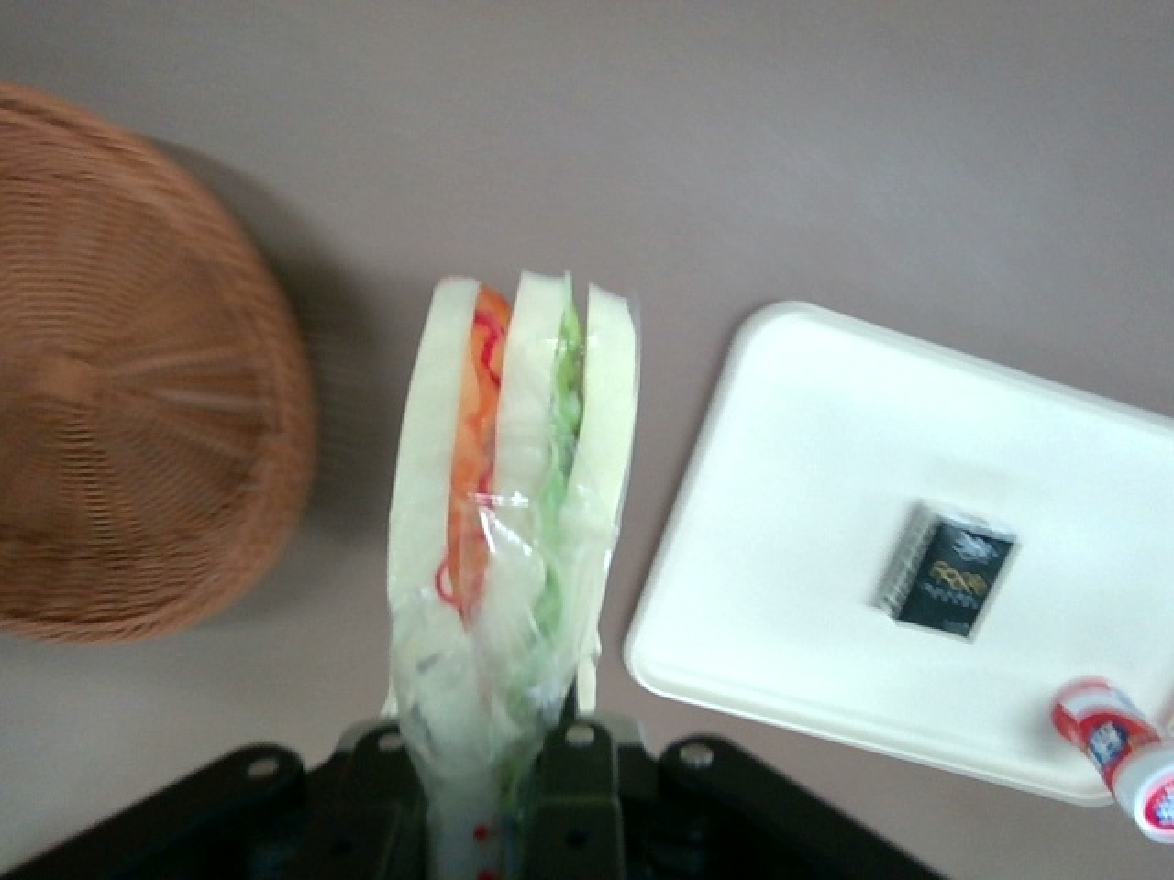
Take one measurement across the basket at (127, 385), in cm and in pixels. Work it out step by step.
Physical size ≈ 26.4 cm
Edges: (159, 151), (159, 633)
Apparent size = 633 - 151 = 482 px
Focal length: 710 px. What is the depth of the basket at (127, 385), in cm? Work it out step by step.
Depth = focal length · physical size / apparent size = 710 · 26.4 / 482 = 38.9 cm
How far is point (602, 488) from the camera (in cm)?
13.1
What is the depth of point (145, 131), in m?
0.38
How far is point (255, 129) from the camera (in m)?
0.38
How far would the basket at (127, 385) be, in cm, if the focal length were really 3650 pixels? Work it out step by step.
Depth = focal length · physical size / apparent size = 3650 · 26.4 / 482 = 199.9 cm
